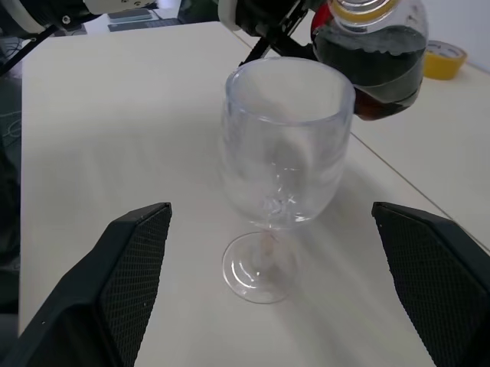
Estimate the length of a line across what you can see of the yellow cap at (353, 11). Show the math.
Physical span ~ 2.7 cm
Edges: (333, 11), (389, 11)
Span in the image = 389 - 333 = 56 px
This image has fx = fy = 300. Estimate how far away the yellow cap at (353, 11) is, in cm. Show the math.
Depth = focal length * physical span / span in the image = 300 * 2.7 / 56 = 14.5 cm
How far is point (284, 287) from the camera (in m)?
0.244
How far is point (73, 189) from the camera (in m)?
0.305
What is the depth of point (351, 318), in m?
0.230
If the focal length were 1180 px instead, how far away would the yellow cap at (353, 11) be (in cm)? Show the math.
Depth = focal length * physical span / span in the image = 1180 * 2.7 / 56 = 56.9 cm
